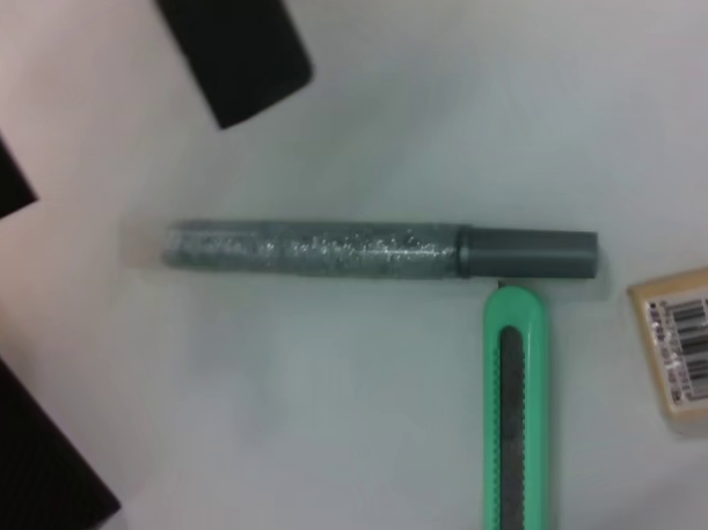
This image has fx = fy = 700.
how far is it pixel (99, 338) to pixel (330, 95)
[A] 102 mm
[B] 71 mm
A
Depth comparison between pixel (99, 338) and pixel (676, 207): which is farther?
[A] pixel (99, 338)
[B] pixel (676, 207)
A
Checking: how far is pixel (476, 296) from my camera right now?
[A] 272 mm
[B] 187 mm
B
If you stretched a string from pixel (476, 296) straight to pixel (337, 174), how long would it be?
[A] 11 mm
[B] 5 mm
[C] 51 mm
[D] 23 mm
C
please estimate depth for pixel (523, 493)
[A] 48 mm
[B] 177 mm
[C] 92 mm
B
depth from camera for pixel (330, 95)
[A] 196 mm
[B] 98 mm
A
Find the depth of pixel (652, 171).
[A] 176 mm
[B] 93 mm
A
Checking: how far is pixel (337, 174) from my camera right now?
[A] 196 mm
[B] 93 mm
A
